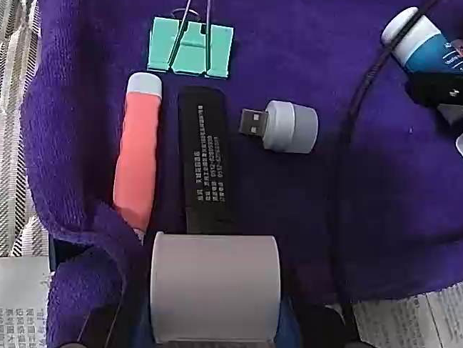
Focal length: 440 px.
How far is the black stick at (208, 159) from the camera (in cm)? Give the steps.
Real size ≈ 2.0 cm
Endpoints: (180, 162), (228, 158)
Apparent size = √((228 - 180)² + (162 - 158)²) = 48 px
Depth = focal length · real size / apparent size = 440 · 2.0 / 48 = 18.3 cm
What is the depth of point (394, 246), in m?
0.197
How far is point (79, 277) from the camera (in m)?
0.122
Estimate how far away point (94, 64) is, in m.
0.193
